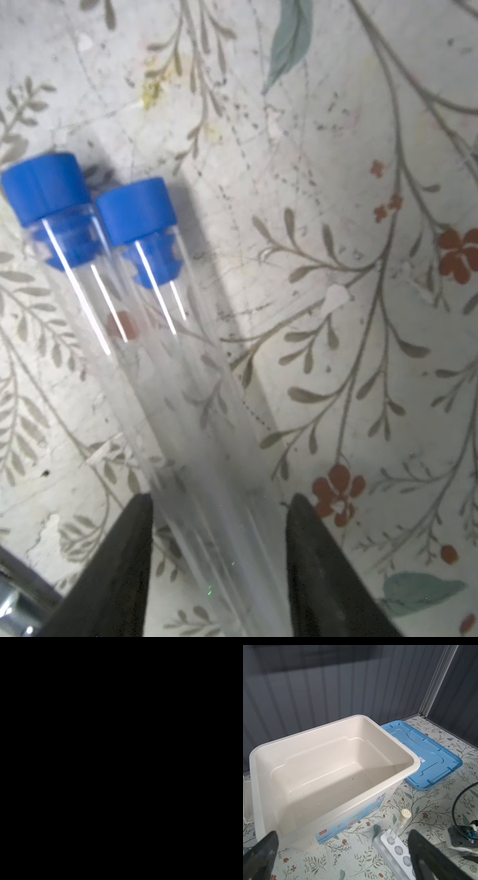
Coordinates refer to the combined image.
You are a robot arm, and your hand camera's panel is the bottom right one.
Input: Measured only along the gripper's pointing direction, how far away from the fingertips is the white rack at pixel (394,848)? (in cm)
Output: About 11.5 cm along the axis.
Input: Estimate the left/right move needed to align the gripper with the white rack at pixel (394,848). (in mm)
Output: For the white rack at pixel (394,848): 116 mm to the right.
